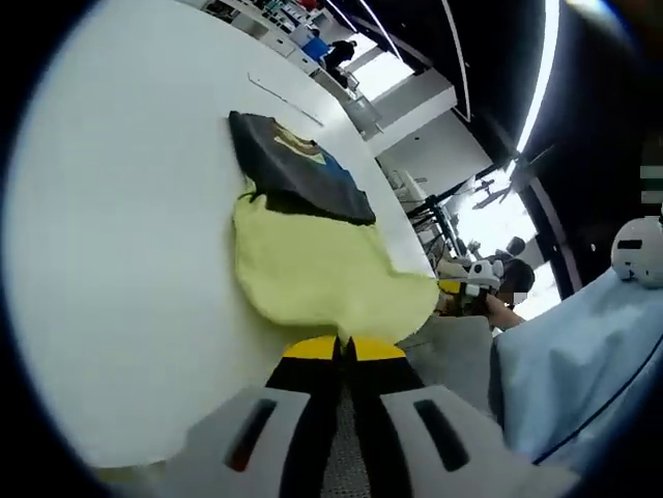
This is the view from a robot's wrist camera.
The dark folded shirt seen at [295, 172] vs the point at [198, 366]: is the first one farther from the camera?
yep
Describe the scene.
A gripper with yellow and black fingertips is at a large white table with yellow-green and dark grey fabric on it. Someone in light blue clothing is on the right, and a hand holds another device nearby. The room behind has bright strip lights, a dark ceiling and windows.
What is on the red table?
The table is white, not red, and it has yellow-green and dark grey fabric on it.
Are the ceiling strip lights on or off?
They are on.
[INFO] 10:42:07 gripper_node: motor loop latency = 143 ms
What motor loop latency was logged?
The logged motor loop latency was 143 ms.
